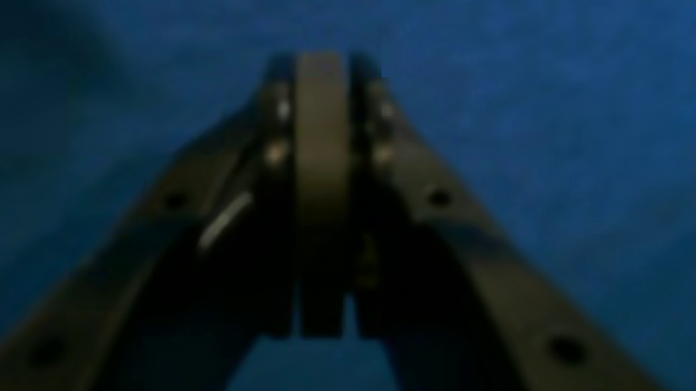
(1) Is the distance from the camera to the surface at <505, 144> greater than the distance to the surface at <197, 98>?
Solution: yes
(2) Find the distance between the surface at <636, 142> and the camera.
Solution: 0.226 m
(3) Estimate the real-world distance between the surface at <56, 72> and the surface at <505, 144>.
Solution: 0.133 m
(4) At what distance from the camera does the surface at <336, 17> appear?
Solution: 0.192 m
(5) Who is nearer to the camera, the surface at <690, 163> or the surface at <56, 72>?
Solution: the surface at <56, 72>
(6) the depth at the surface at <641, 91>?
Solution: 0.227 m
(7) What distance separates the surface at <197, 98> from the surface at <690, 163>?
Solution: 0.168 m
